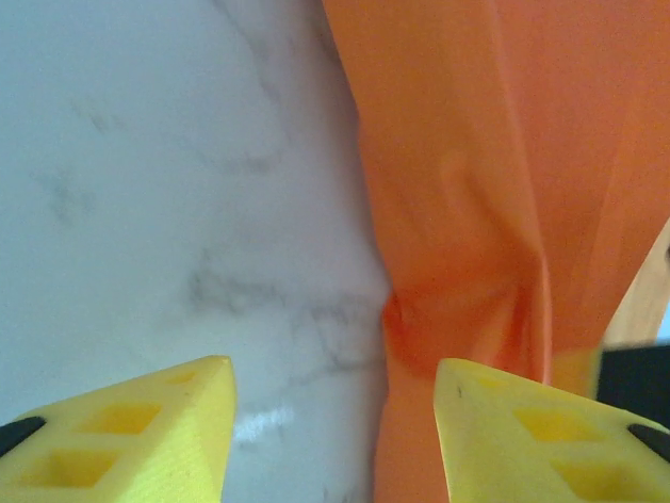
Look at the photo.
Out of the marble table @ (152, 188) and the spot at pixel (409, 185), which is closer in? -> The marble table @ (152, 188).
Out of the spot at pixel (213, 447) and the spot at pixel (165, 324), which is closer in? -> The spot at pixel (213, 447).
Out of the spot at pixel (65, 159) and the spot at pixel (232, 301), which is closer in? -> The spot at pixel (65, 159).
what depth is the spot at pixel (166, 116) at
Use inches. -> 4.2 inches.
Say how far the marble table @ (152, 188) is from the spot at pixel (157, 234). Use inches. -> 0.5 inches.
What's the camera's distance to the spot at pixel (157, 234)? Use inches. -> 4.3 inches.
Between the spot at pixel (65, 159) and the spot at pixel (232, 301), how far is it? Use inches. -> 2.2 inches.
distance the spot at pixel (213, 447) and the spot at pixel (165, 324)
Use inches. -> 1.6 inches.
